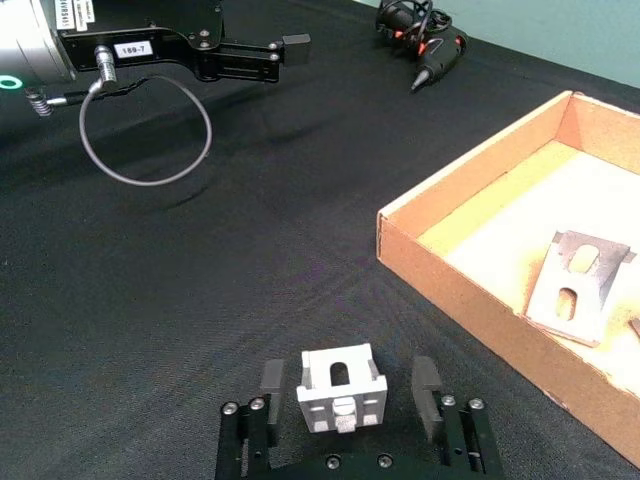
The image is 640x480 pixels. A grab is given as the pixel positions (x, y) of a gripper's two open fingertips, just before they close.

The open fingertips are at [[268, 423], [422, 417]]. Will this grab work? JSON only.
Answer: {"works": true}

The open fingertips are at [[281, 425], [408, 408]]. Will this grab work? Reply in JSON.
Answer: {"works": true}

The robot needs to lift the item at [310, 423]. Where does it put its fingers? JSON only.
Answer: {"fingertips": [[331, 375], [354, 463]]}

